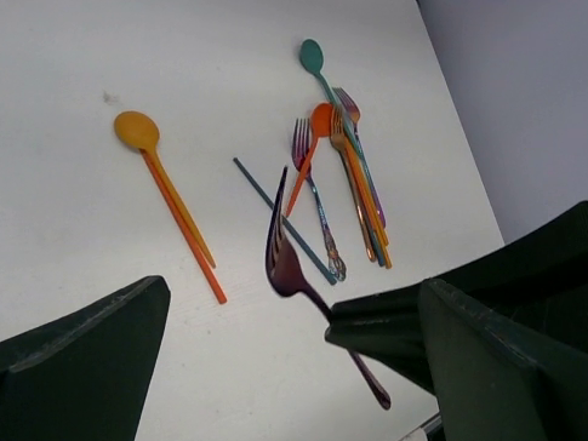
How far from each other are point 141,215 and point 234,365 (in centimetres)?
16.9

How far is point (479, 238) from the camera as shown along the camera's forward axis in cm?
77.2

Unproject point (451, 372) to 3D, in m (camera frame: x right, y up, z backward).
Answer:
(0.039, -0.038, -0.115)

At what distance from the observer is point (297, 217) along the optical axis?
0.558m

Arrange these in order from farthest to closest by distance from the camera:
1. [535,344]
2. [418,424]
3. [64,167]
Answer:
[418,424]
[64,167]
[535,344]

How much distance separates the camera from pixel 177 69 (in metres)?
0.523

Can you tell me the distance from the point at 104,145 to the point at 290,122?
9.17 inches

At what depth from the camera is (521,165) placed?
2.687ft

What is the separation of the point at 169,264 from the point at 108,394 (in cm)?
35.1

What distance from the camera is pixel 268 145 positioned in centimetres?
56.5

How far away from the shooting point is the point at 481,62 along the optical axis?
850mm

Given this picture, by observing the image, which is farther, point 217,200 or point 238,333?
point 217,200

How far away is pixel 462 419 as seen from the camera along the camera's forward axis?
0.351 feet

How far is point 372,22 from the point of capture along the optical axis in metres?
0.774

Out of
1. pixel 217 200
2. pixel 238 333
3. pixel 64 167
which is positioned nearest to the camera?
pixel 64 167

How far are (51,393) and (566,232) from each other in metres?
0.168

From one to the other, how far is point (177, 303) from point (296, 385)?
6.05 inches

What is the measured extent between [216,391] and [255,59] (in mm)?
392

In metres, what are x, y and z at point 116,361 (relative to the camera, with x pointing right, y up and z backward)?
(-0.042, -0.034, -0.113)

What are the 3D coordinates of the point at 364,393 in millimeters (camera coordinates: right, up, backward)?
(81, -199, -538)

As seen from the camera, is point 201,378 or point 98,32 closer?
point 201,378

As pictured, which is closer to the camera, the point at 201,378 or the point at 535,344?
the point at 535,344

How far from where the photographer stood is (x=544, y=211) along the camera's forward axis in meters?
0.797
